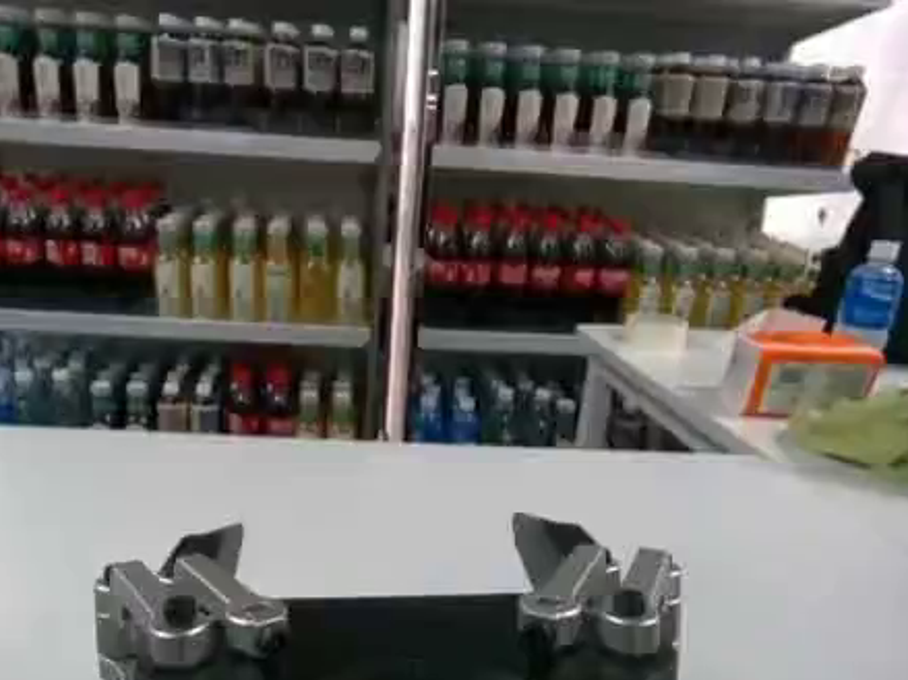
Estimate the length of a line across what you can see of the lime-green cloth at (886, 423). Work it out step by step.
Actual size ≈ 9.0 cm
Edges: (883, 393), (894, 479)
Apparent size = sqrt((894 - 883)^2 + (479 - 393)^2) = 87 px
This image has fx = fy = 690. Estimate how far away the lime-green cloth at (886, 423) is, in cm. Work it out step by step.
Depth = focal length * actual size / apparent size = 690 * 9.0 / 87 = 71.4 cm
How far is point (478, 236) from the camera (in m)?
1.378
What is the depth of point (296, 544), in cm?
48.8
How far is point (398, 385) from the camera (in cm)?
131.6
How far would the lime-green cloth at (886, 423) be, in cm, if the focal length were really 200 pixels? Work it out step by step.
Depth = focal length * actual size / apparent size = 200 * 9.0 / 87 = 20.7 cm
